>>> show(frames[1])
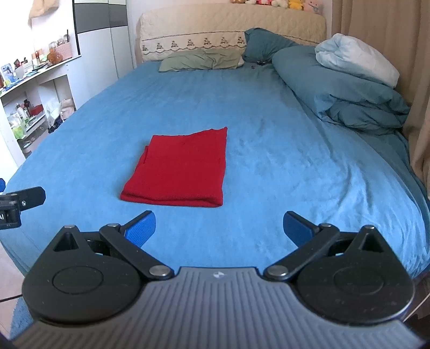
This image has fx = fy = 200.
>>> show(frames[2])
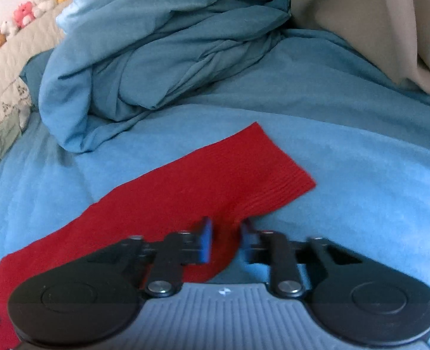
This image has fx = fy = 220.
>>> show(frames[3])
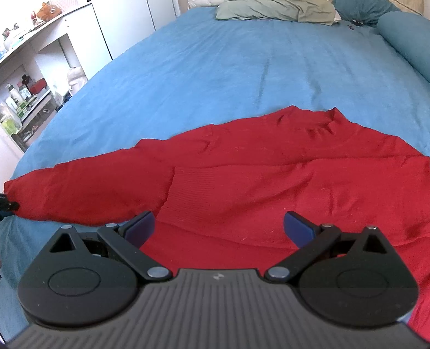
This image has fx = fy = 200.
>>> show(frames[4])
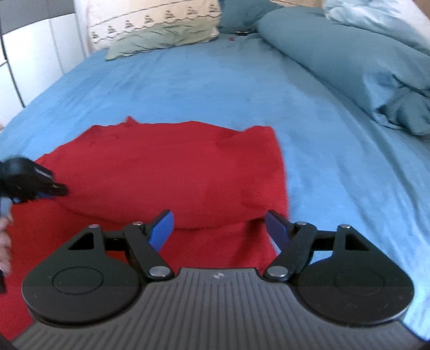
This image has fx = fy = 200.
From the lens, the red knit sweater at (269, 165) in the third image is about 25.0 cm away.
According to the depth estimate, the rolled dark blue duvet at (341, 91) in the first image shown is 60.6 cm from the camera.
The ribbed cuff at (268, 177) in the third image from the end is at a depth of 13.6 cm.
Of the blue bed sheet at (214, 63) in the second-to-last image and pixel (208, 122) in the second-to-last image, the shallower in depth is pixel (208, 122) in the second-to-last image.
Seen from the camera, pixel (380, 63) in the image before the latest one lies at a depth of 41.3 cm.
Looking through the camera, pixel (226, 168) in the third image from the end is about 15.8 cm away.
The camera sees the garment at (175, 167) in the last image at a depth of 24.0 cm.
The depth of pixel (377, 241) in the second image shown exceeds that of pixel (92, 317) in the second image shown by 5.9 cm.
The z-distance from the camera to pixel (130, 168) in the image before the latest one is 28.1 cm.
